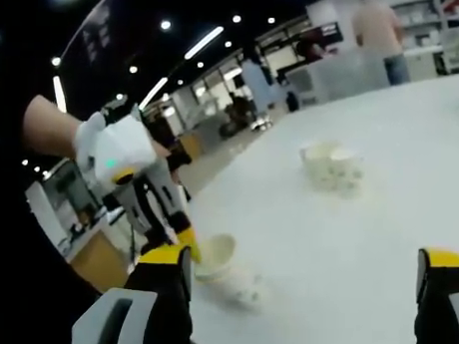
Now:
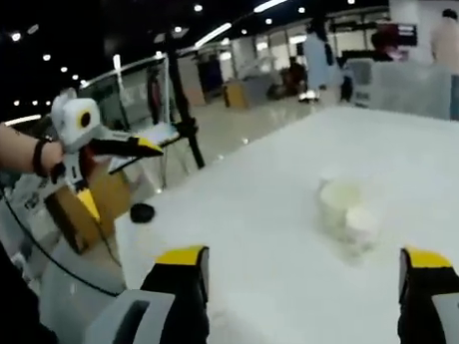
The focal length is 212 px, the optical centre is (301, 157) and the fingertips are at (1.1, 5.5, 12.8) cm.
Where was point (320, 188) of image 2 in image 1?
[303, 155]
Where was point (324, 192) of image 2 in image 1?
[307, 154]
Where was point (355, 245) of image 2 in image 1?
[346, 176]
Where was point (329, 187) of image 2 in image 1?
[310, 149]
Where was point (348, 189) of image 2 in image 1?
[326, 145]
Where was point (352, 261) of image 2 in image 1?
[348, 194]
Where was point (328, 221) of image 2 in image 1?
[318, 176]
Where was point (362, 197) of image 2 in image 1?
[340, 145]
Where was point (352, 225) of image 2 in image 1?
[337, 158]
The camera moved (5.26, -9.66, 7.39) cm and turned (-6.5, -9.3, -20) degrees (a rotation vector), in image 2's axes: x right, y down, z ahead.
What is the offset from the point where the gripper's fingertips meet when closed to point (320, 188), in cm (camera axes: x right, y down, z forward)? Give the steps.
Match in image 1: (303, 155)
Lens distortion: small
Without the rotation = (303, 155) rotated by (6.5, 9.3, 20) degrees = (342, 138)
Parallax in y = 138 − 188 = -50 px
Pixels from centre = 138 − 157 = -19 px
Depth = (focal length × move down − pixels from centre × move ahead) / parallax = (212 × (-9.66) − (-19) × 7.39) / (-50) = (-2047.92 − (-140.41)) / (-50) = -1907.51 / (-50) = 38.2 cm
Right of the camera ≈ 3.4 cm
Down from the camera ≈ 5.8 cm
Offset = (right, down, depth) − fingertips = (3.4, 5.8, 38.2) − (1.1, 5.5, 12.8) = (2.3, 0.3, 25.4) cm
Between the fingers? no
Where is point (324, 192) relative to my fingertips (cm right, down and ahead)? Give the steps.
Match in image 1: (307, 154)
Lens distortion: small
Without the rotation = (307, 154) rotated by (6.5, 9.3, 20) degrees = (346, 138)
Parallax in y = 138 − 192 = -54 px
Pixels from centre = 138 − 157 = -19 px
Depth = (focal length × move down − pixels from centre × move ahead) / parallax = (212 × (-9.66) − (-19) × 7.39) / (-54) = (-2047.92 − (-140.41)) / (-54) = -1907.51 / (-54) = 35.3 cm
Right of the camera ≈ 3.9 cm
Down from the camera ≈ 6.0 cm
Offset = (right, down, depth) − fingertips = (3.9, 6.0, 35.3) − (1.1, 5.5, 12.8) = (2.8, 0.5, 22.5) cm
Between the fingers? no
